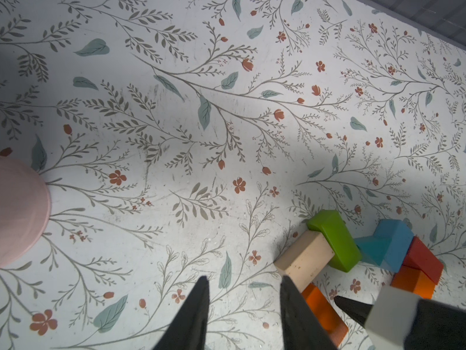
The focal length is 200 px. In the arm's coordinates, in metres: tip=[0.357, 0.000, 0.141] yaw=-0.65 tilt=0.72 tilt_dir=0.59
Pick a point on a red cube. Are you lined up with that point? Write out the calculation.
Red cube: at (421, 259)
Where the gripper would land if lowered vertically: (211, 249)
Gap right in the picture ≈ 0.268 m
Gap up in the picture ≈ -0.019 m
Picture right, in the arm's axes = (cos(yaw), sin(yaw)) = (cos(-0.65), sin(-0.65)) = (0.796, -0.605)
Picture up, in the arm's axes = (-sin(yaw), cos(yaw)) = (0.605, 0.796)
Move = gap right × picture right + gap up × picture up = 0.268 × (0.796, -0.605) + (-0.019) × (0.605, 0.796) = (0.202, -0.177) m
Goal = tip + move = (0.357, 0.000) + (0.202, -0.177) = (0.559, -0.177) m
Distance to move = √(0.202² + (-0.177)²) = 0.269 m
Lined up (within 0.02 m)? 0.269 ≥ 0.02, so no
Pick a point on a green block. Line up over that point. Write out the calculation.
Green block: at (327, 222)
Where the gripper would land if lowered vertically: (211, 249)
Gap right in the picture ≈ 0.126 m
Gap up in the picture ≈ 0.026 m
Picture right, in the arm's axes = (cos(yaw), sin(yaw)) = (cos(-0.65), sin(-0.65)) = (0.796, -0.605)
Picture up, in the arm's axes = (-sin(yaw), cos(yaw)) = (0.605, 0.796)
Move = gap right × picture right + gap up × picture up = 0.126 × (0.796, -0.605) + 0.026 × (0.605, 0.796) = (0.116, -0.056) m
Goal = tip + move = (0.357, 0.000) + (0.116, -0.056) = (0.473, -0.056) m
Distance to move = √(0.116² + (-0.056)²) = 0.129 m
Lined up before the move (within 0.02 m)? 0.129 ≥ 0.02, so no
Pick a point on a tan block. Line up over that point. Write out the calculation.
Tan block: at (302, 261)
Where the gripper would land if lowered vertically: (211, 249)
Gap right in the picture ≈ 0.092 m
Gap up in the picture ≈ -0.012 m
Picture right, in the arm's axes = (cos(yaw), sin(yaw)) = (cos(-0.65), sin(-0.65)) = (0.796, -0.605)
Picture up, in the arm's axes = (-sin(yaw), cos(yaw)) = (0.605, 0.796)
Move = gap right × picture right + gap up × picture up = 0.092 × (0.796, -0.605) + (-0.012) × (0.605, 0.796) = (0.066, -0.065) m
Goal = tip + move = (0.357, 0.000) + (0.066, -0.065) = (0.423, -0.065) m
Distance to move = √(0.066² + (-0.065)²) = 0.093 m
Lined up before the move (within 0.02 m)? 0.093 ≥ 0.02, so no
